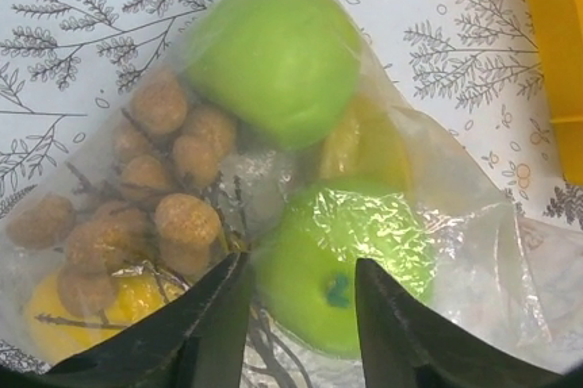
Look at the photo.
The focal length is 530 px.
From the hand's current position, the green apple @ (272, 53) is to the left.
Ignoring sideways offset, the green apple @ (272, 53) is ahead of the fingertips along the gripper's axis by 11 centimeters.
